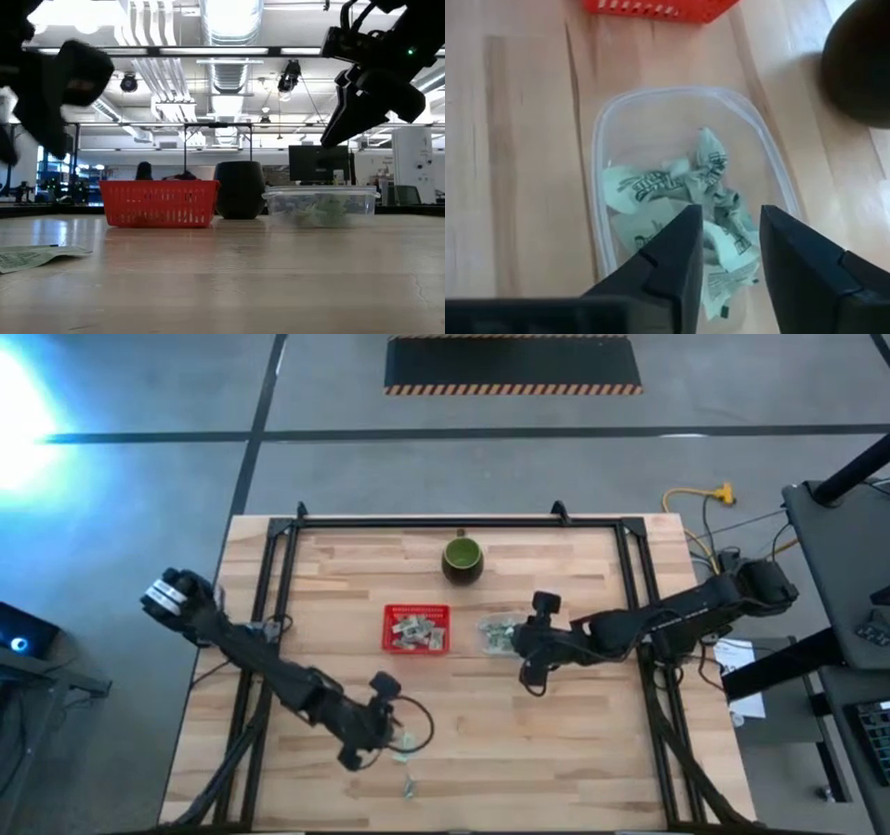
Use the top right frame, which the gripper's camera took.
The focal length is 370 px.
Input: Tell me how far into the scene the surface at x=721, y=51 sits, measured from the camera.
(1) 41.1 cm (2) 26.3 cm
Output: 2
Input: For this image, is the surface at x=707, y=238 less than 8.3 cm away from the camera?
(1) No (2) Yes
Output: 1
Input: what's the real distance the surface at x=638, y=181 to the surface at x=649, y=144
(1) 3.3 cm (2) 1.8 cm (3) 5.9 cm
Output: 1
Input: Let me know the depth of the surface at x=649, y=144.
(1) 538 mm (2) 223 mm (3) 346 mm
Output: 2
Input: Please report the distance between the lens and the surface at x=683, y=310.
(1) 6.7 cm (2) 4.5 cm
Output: 1
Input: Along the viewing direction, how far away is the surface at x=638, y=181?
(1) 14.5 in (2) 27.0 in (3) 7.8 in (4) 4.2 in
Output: 3
